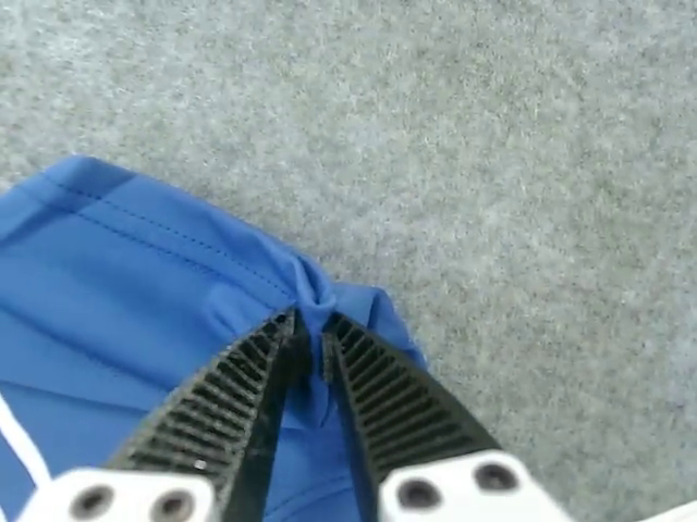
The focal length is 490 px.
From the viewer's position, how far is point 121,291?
14.6 centimetres

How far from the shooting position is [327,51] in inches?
7.00

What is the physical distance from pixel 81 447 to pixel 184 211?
0.07m

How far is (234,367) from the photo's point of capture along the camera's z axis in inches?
4.20

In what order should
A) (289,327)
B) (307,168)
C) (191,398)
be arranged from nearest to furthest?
(191,398), (289,327), (307,168)

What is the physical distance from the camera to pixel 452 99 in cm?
17.9

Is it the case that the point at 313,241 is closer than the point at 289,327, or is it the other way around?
the point at 289,327

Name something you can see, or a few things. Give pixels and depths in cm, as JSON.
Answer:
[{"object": "blue shirt", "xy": [163, 283], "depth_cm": 14.7}]

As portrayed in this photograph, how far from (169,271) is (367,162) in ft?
0.24

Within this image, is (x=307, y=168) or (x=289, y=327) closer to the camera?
(x=289, y=327)

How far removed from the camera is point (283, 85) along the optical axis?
0.17 m

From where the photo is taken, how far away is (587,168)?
17.9 centimetres

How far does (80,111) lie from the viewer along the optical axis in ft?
0.54

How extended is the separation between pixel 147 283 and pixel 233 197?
0.127ft

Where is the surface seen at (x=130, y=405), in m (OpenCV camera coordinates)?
(-0.061, 0.043, 0.142)

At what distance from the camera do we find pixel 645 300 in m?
0.17

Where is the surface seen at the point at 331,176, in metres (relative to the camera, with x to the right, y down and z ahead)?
(-0.004, -0.026, 0.168)

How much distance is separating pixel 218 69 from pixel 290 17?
33 mm
